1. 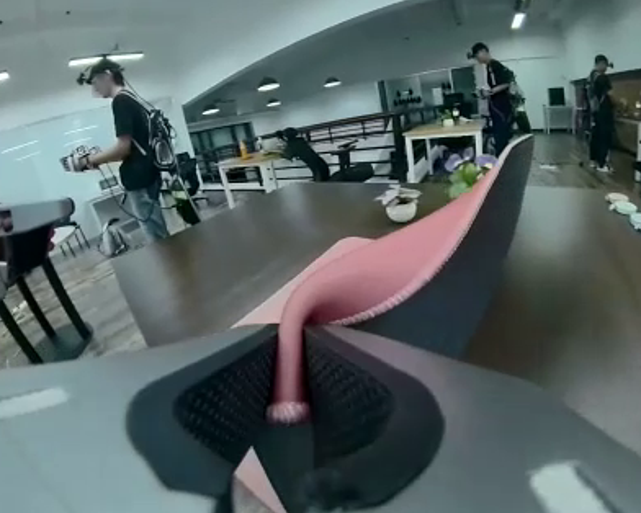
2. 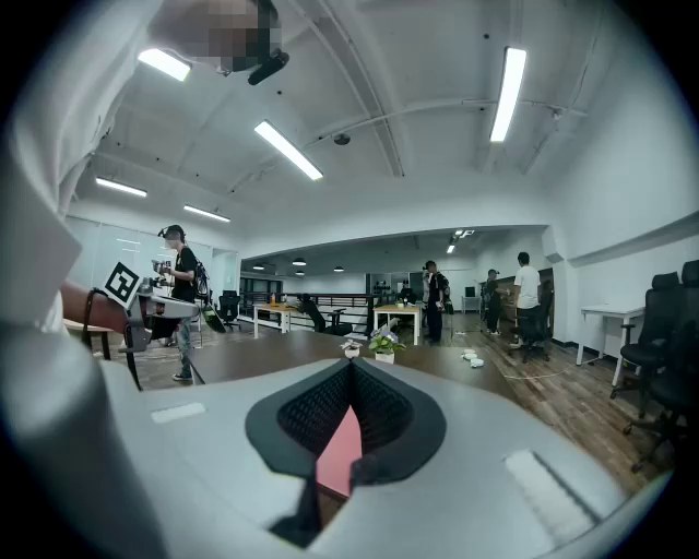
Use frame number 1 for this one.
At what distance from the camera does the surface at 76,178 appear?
2.69 m or so.
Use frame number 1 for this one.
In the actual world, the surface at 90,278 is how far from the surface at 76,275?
My estimate is 0.41 m.
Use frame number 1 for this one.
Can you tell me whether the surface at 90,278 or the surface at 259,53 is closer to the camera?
The surface at 90,278, by the look of it.
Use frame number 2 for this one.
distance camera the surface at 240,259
About 4.86 m from the camera.
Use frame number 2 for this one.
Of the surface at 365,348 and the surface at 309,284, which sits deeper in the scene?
I'd go with the surface at 309,284.
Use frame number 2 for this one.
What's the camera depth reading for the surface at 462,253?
Close to 4.77 m.
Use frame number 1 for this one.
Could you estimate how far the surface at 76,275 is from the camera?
I'd say 2.14 m.
